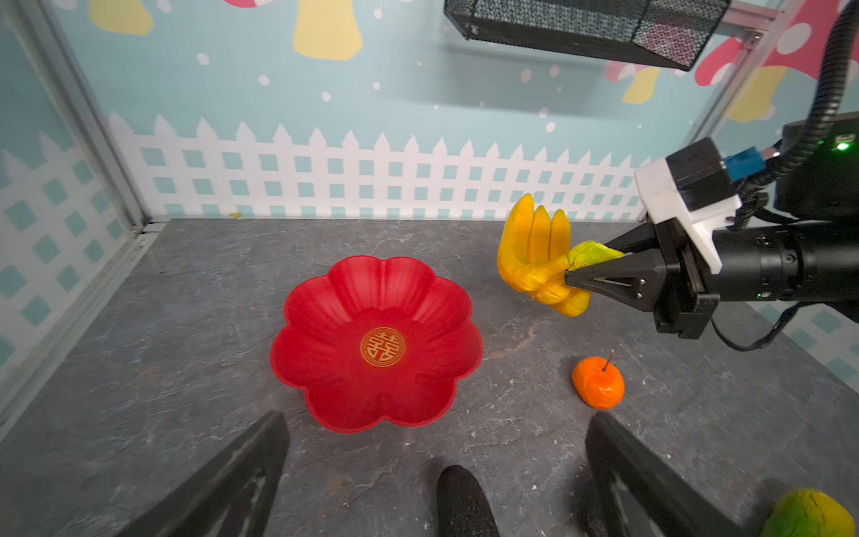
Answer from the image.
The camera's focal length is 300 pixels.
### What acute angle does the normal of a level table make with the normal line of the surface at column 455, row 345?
44°

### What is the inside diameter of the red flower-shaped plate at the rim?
23 cm

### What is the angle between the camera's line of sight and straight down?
50°

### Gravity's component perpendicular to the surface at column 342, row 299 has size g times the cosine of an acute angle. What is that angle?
43°

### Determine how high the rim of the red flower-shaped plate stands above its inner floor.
5 cm

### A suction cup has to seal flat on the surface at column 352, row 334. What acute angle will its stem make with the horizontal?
87°

